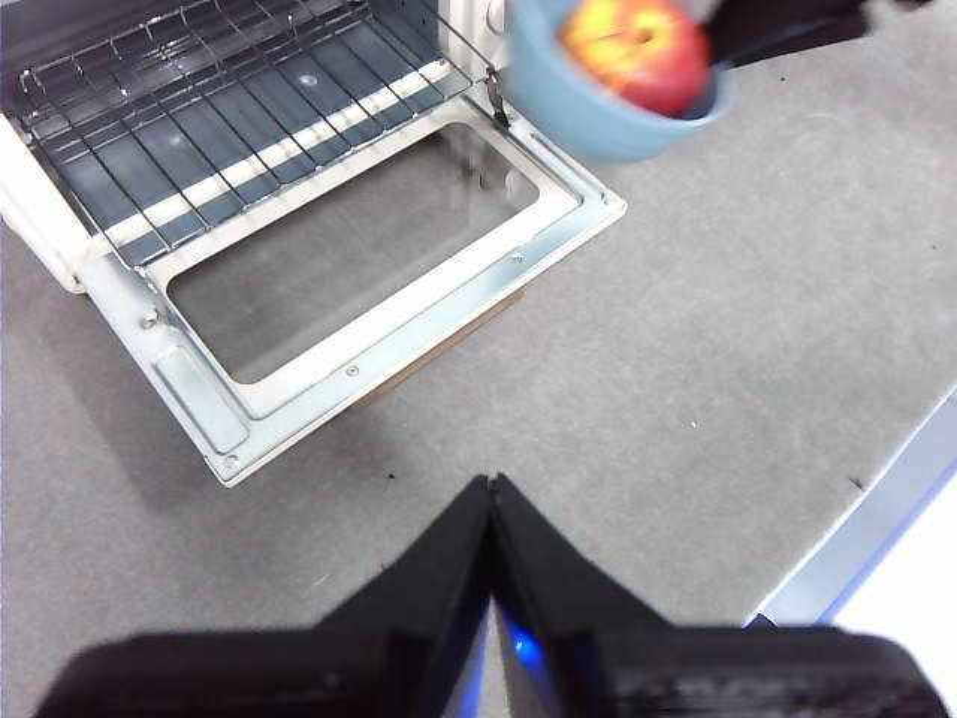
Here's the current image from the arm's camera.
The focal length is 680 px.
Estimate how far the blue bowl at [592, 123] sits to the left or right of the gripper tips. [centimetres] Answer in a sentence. The TCP must translate sideways to align with the blue bowl at [592, 123], by 5.0 centimeters to the right.
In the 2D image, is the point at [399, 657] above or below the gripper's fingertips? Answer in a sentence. In the 2D image, the point at [399, 657] is below the gripper's fingertips.
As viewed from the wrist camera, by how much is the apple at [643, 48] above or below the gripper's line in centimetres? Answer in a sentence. To bring the jaws onto the apple at [643, 48] vertically in the wrist view, the gripper should travel 9.7 centimeters up.
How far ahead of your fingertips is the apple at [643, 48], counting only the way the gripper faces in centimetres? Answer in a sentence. In the pointing direction, the distance still to close between the jaws and the apple at [643, 48] is 25.6 centimeters.
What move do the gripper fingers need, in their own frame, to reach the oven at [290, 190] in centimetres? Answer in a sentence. Measured from the fingertips in the gripper frame, the oven at [290, 190] lies 13.0 centimeters to the left, 1.9 centimeters up and 34.6 centimeters forward.
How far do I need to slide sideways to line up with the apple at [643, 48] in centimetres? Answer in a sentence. Lining my fingers up with the apple at [643, 48] takes a sideways move of 7.3 centimeters to the right.
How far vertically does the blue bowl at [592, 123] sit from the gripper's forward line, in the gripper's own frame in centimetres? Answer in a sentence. From the hand camera's perspective, the blue bowl at [592, 123] is offset from the gripper centerline by 6.3 centimeters up.
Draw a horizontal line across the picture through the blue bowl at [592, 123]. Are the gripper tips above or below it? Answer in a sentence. The gripper tips appear below the blue bowl at [592, 123] in the picture.
